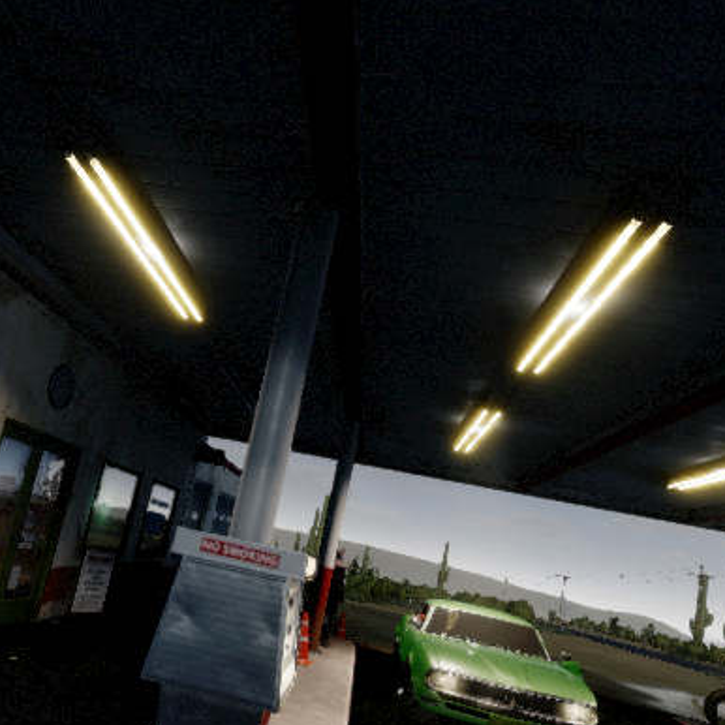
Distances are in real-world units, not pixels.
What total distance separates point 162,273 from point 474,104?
11.9ft

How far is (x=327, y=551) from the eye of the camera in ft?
31.3

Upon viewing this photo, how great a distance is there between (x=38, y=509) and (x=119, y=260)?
12.4ft

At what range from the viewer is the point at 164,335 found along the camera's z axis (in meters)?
8.38

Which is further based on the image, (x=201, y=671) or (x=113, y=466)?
(x=113, y=466)

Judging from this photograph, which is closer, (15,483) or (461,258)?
(461,258)

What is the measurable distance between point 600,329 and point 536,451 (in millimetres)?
5412

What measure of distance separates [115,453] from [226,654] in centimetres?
785

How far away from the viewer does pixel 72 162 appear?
433 centimetres

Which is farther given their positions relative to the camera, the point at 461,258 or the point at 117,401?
the point at 117,401

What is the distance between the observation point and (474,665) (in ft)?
21.4

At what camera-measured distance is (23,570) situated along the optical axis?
7.29 metres

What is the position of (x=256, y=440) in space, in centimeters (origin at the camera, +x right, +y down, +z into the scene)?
(-69, 51, 380)

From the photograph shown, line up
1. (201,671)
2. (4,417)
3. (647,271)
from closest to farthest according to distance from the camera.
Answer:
(201,671) → (647,271) → (4,417)

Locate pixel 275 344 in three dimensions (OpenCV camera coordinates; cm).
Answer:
(-60, -11, 403)

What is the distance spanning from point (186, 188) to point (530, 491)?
36.2ft

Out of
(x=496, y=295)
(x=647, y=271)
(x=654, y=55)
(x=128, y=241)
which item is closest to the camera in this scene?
(x=654, y=55)

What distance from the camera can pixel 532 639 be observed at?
8182 mm

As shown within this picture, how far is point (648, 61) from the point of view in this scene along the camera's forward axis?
10.7 feet

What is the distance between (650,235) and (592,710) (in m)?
4.91

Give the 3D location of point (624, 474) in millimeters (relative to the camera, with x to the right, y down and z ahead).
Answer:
(4696, 2105, 11453)

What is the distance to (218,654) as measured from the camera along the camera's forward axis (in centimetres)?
248

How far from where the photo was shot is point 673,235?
451cm
